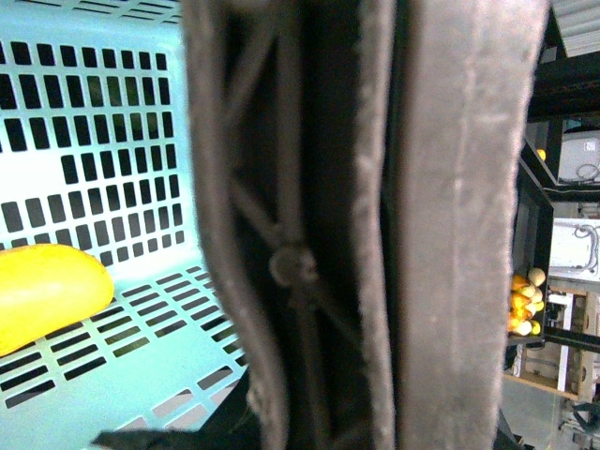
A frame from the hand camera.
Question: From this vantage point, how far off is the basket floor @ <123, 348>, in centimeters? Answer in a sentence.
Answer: The basket floor @ <123, 348> has a depth from the camera of 24.6 centimetres.

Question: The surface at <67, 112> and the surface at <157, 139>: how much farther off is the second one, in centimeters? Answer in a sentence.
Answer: Subtracting the depth of the surface at <67, 112> from that of the surface at <157, 139> gives 5.2 centimetres.

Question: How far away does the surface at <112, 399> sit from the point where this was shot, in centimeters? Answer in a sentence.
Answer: The surface at <112, 399> lies at roughly 22.3 centimetres from the camera.

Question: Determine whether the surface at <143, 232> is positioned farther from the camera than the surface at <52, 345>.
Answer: yes

